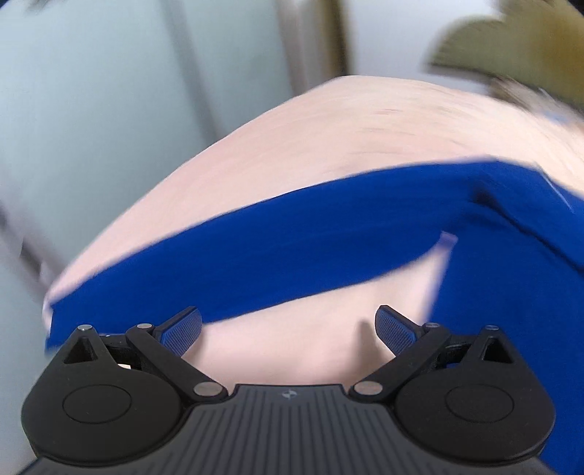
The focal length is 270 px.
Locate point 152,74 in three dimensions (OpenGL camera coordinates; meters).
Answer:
(-0.393, 0.484, -0.599)

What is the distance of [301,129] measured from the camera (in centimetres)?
38.9

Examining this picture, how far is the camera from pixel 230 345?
0.164m

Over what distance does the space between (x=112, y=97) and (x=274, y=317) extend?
70.2cm

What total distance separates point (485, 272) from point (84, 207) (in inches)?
29.95

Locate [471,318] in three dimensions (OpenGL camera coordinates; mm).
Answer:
(121, -50, -148)

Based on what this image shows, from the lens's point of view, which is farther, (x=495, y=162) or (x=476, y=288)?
(x=495, y=162)

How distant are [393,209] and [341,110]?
0.299 m

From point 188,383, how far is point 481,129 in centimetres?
52.3

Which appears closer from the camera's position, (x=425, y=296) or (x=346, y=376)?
(x=346, y=376)

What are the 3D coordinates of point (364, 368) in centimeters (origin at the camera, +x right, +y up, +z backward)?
(4.4, -7.2, -14.2)

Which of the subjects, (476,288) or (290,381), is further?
(476,288)

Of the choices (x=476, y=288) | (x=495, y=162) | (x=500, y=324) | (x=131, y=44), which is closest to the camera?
(x=500, y=324)

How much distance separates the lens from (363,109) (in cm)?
43.3

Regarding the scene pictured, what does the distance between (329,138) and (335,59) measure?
3.229 ft

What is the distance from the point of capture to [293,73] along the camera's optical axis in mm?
1310

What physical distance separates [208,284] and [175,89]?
30.50 inches

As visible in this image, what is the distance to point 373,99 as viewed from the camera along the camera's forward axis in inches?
18.85

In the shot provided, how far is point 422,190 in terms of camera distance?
0.774 ft

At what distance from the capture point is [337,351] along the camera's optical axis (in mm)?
152

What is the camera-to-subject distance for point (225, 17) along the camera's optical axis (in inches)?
28.74

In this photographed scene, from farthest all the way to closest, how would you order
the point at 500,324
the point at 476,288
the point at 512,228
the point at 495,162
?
1. the point at 495,162
2. the point at 512,228
3. the point at 476,288
4. the point at 500,324

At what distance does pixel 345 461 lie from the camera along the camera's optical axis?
3.8 centimetres
